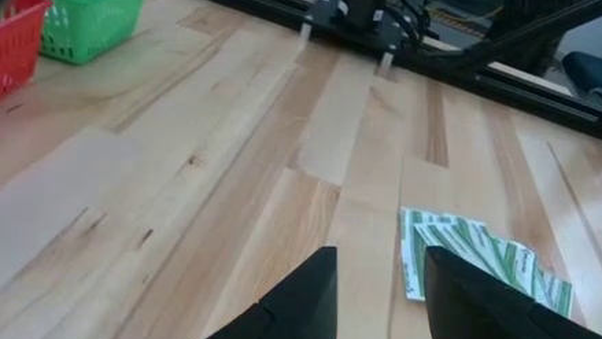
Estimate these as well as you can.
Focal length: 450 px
Query: The spot at pixel (x=174, y=118) nearer to the lens than the spot at pixel (x=346, y=261)?
Result: No
Query: Give the depth of the spot at pixel (x=410, y=330) relative to the camera. Report lengths in cm.
Result: 23.0 cm
Query: How do the spot at pixel (x=139, y=279) and the spot at pixel (x=412, y=169) compare, which is closer to the camera?
Result: The spot at pixel (x=139, y=279)
